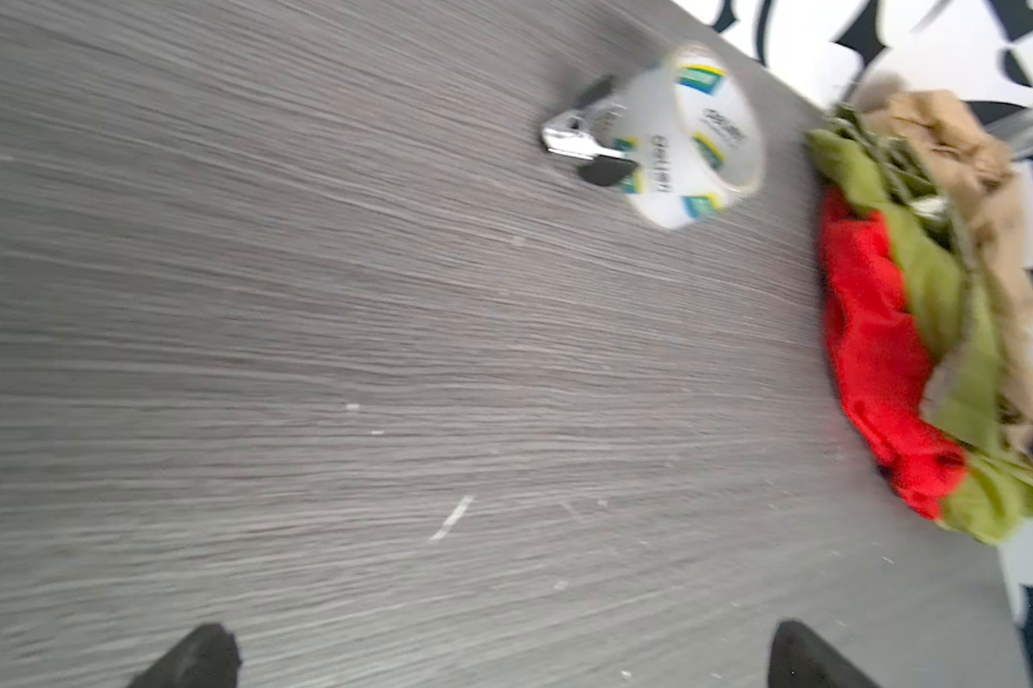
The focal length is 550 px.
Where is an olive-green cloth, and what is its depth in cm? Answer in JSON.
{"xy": [1001, 494], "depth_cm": 47.0}
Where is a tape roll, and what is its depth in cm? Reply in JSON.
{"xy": [684, 129], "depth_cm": 29.4}
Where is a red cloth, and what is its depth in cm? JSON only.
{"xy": [880, 360], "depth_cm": 42.5}
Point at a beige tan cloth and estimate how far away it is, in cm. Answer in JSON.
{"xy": [962, 156], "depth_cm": 53.5}
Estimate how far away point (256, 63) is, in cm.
20.9
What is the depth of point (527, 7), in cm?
31.4
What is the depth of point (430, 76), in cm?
26.0
